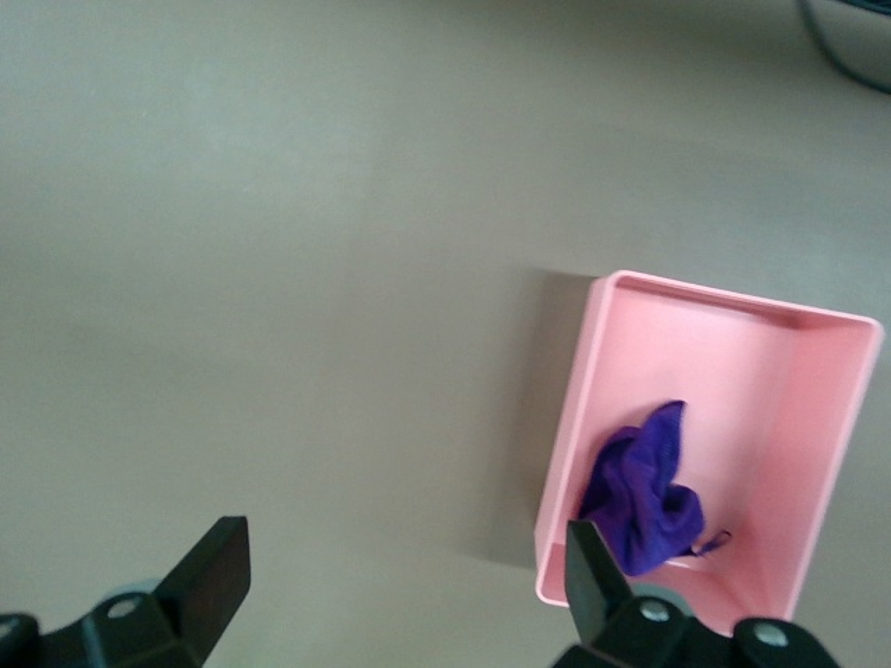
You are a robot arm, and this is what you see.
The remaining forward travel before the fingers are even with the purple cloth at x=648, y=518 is 32 cm.
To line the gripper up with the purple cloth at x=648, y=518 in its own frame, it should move 20 cm right and 15 cm down.
